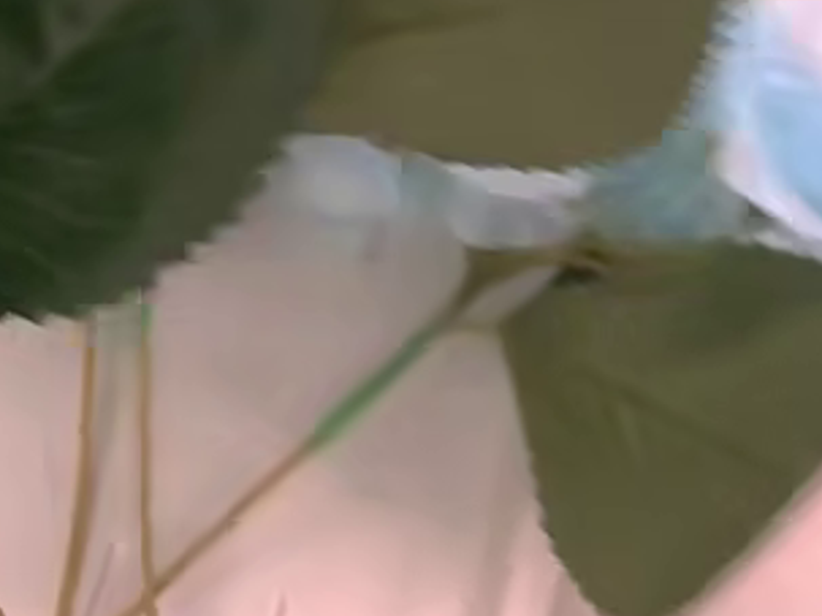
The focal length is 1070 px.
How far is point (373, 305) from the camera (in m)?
0.335
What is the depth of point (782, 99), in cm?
23.4
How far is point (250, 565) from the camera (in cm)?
30.9
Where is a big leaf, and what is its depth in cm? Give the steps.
Pixel: (657, 430)
Edge pixels: (546, 516), (803, 259)
Apparent span = √((803 − 546)² + (516 − 259)²) = 363 px
True span ≈ 8.0 cm
Distance = focal length × true span ÷ apparent span = 1070 × 8.0 ÷ 363 = 23.6 cm
